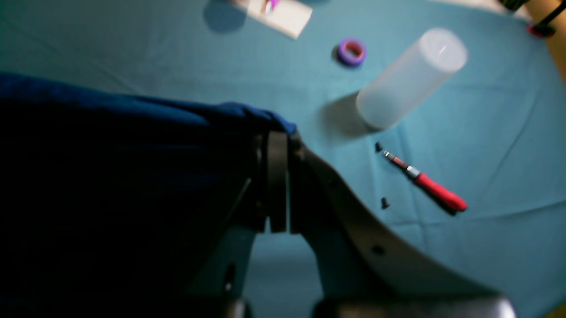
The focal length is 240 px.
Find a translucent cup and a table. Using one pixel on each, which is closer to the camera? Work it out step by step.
Translucent cup: at (411, 77), depth ≈ 29.5 cm
Table: at (486, 132), depth ≈ 46.0 cm
Depths: 29.5 < 46.0
Answer: translucent cup
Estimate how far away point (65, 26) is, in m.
0.337
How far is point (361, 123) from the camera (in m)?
0.385
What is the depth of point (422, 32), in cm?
52.3
